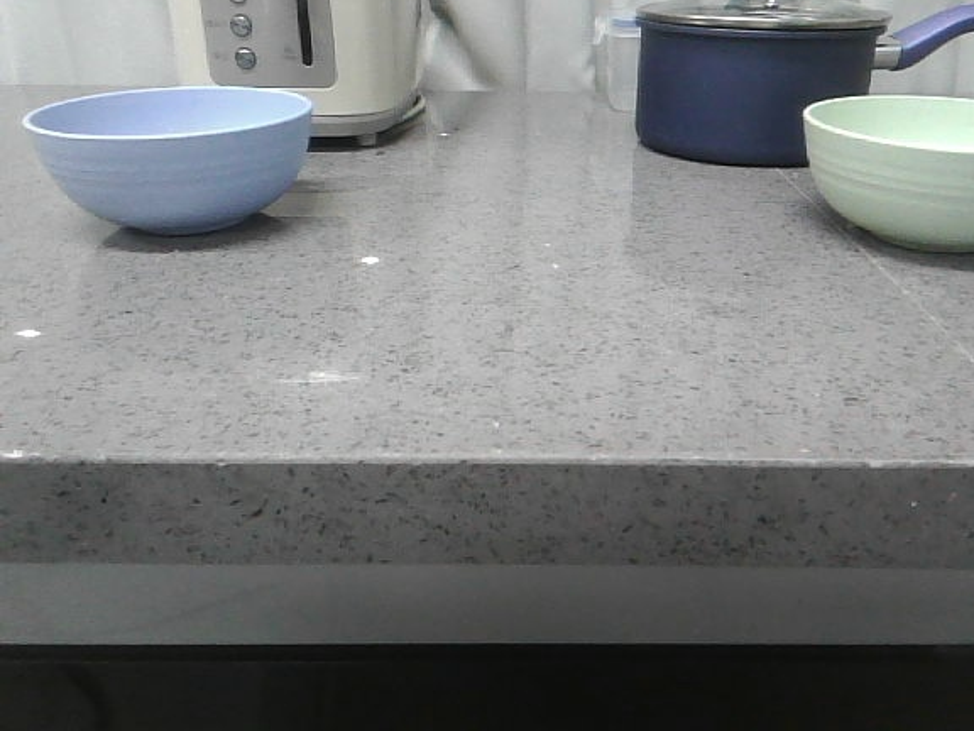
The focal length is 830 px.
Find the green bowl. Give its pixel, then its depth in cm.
(925, 173), 35.5 cm
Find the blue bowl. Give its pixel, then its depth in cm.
(166, 161), 37.0 cm
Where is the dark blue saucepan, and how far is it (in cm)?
(712, 97), 53.3 cm
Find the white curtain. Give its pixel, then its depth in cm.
(508, 4), 83.7 cm
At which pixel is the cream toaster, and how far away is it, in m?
(323, 14), 0.543 m
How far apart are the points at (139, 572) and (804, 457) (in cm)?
22.1
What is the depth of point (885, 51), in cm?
57.9
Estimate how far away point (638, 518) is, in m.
0.250
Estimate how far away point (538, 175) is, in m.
0.857
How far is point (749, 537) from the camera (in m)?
0.253
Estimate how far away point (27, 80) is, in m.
0.838
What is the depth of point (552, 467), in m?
0.244
